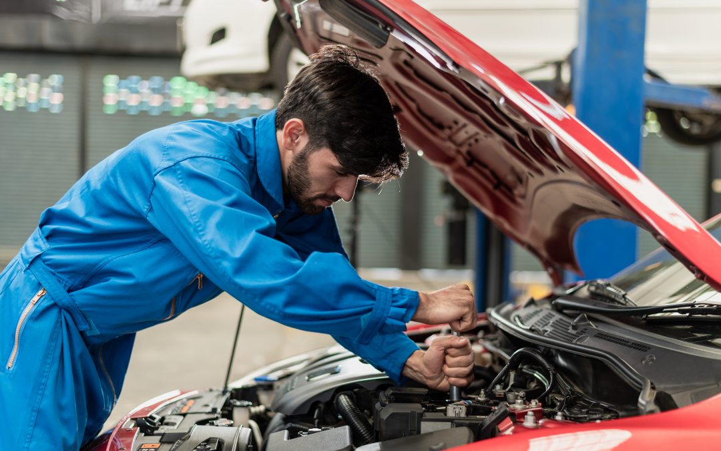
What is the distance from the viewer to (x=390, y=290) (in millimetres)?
1164

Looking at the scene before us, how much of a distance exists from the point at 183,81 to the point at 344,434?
7.48 meters

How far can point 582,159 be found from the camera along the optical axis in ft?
3.63

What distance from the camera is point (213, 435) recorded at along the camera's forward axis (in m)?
1.37

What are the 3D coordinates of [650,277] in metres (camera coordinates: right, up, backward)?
(0.80, -0.14, -1.77)

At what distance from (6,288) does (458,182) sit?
1409 mm

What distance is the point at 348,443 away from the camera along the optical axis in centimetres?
121

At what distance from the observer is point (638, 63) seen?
281cm

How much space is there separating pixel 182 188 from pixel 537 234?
1.41 metres

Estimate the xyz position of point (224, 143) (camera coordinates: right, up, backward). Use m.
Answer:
(-0.28, 0.17, -1.30)

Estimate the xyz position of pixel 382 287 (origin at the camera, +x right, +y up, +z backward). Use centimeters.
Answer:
(4, -11, -115)

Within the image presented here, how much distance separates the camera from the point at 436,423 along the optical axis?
1.22 meters

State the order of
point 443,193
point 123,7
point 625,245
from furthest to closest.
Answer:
point 123,7, point 443,193, point 625,245

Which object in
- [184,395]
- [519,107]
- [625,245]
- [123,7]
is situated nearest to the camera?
[519,107]

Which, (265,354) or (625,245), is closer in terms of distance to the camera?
(625,245)

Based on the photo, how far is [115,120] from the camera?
8.06 m

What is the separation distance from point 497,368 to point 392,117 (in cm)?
72

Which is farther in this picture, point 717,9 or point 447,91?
point 717,9

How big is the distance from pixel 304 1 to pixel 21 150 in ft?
25.5

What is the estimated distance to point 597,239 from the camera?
2836 millimetres

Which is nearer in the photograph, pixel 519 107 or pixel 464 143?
pixel 519 107

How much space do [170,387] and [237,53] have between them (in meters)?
2.08

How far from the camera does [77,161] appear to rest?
8078 millimetres
